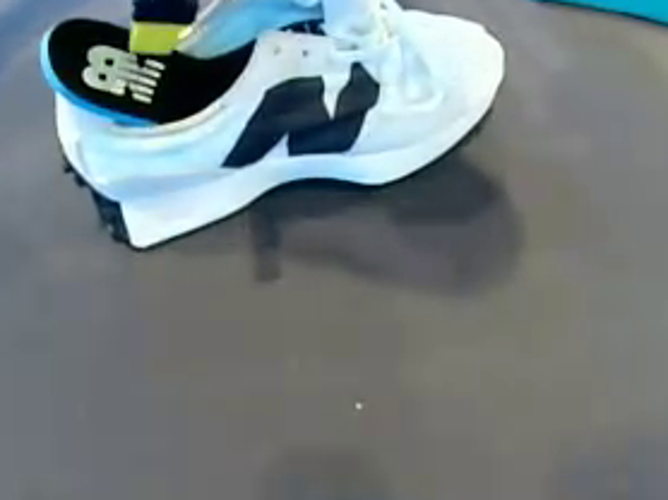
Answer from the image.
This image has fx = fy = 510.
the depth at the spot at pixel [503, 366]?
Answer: 276 millimetres
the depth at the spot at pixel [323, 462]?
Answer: 249 millimetres
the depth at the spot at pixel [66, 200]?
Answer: 326 millimetres
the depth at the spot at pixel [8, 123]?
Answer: 368 millimetres
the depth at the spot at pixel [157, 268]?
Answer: 301 millimetres
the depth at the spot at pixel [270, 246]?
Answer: 307 millimetres
